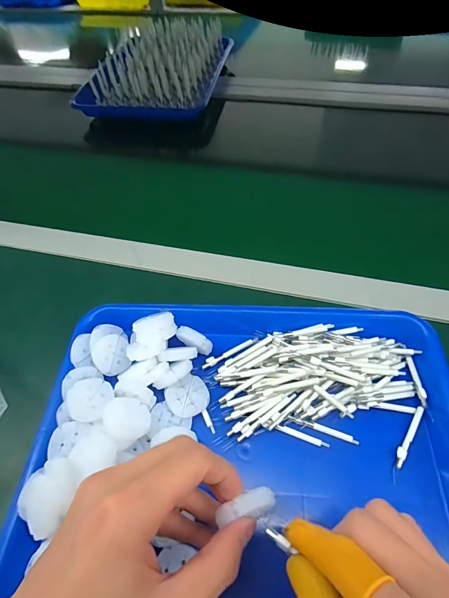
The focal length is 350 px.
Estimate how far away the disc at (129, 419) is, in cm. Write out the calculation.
Edge pixels: (102, 419), (150, 419)
True size ≈ 3.7 cm
Size in the image = 150 - 102 = 48 px
Distance from the camera = focal length * true size / size in the image = 350 * 3.7 / 48 = 27.0 cm
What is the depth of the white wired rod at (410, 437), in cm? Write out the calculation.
Edge pixels: (420, 406), (396, 468)
True size ≈ 5.3 cm
Size in the image = sqrt((420 - 396)^2 + (468 - 406)^2) = 66 px
Distance from the camera = focal length * true size / size in the image = 350 * 5.3 / 66 = 28.1 cm
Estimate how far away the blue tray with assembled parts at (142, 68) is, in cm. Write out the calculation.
Edge pixels: (71, 105), (232, 40)
True size ≈ 33.6 cm
Size in the image = sqrt((232 - 71)^2 + (105 - 40)^2) = 174 px
Distance from the camera = focal length * true size / size in the image = 350 * 33.6 / 174 = 67.6 cm
